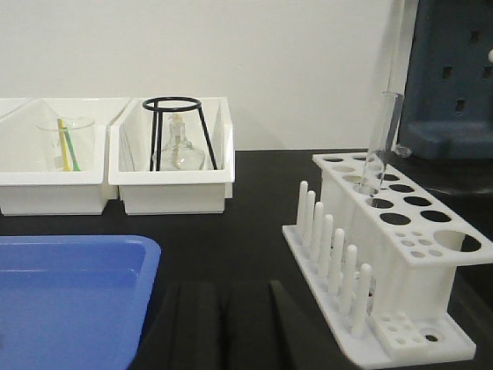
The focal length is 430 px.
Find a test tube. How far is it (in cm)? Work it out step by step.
Location: (393, 100)
Endpoints: (368, 194), (395, 92)
Apparent span = √((395 - 368)² + (194 - 92)²) = 106 px
Actual span ≈ 9.4 cm
Depth = focal length · actual span / apparent span = 430 · 9.4 / 106 = 38.1 cm
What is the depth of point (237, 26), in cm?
73.3
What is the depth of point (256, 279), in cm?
43.8
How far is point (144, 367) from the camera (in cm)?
7.7
